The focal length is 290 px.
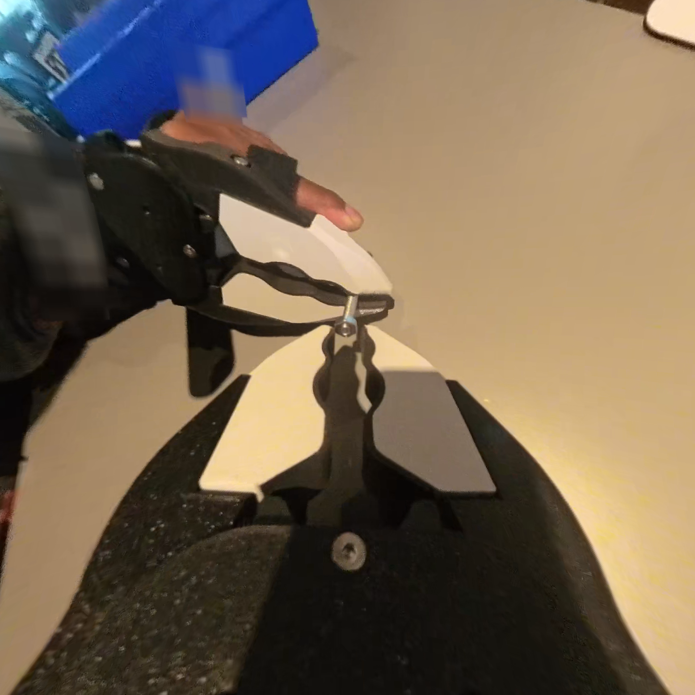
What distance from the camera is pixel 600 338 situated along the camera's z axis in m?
0.138

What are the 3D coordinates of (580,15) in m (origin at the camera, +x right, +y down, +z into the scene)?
(0.174, -0.248, 0.218)

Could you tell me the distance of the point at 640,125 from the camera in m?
0.169

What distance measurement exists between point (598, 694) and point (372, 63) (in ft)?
1.369

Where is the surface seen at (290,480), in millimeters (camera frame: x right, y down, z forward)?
(-13, 31, 67)

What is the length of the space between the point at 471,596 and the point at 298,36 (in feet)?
1.614

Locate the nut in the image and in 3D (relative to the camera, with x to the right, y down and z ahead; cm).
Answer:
[344,327], at (-0.1, -1.0, 14.0)

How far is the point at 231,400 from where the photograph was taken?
0.272ft

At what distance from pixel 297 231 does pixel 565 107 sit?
0.675 feet

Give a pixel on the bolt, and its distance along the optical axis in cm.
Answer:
[351,304], 14.8 cm

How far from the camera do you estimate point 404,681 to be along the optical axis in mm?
37

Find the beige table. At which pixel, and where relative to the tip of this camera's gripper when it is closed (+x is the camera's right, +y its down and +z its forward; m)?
[526, 225], offset (0.106, -0.061, 0.029)

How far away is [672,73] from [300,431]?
0.966ft

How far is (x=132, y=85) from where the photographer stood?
0.957ft

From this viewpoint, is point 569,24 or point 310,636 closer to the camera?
point 310,636

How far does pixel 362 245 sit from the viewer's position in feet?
0.688

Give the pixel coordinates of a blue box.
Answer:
(188, 56)

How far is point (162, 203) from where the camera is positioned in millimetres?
129

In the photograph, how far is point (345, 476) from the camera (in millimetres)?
154

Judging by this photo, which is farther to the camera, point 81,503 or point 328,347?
point 81,503

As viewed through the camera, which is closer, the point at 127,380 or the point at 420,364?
the point at 420,364
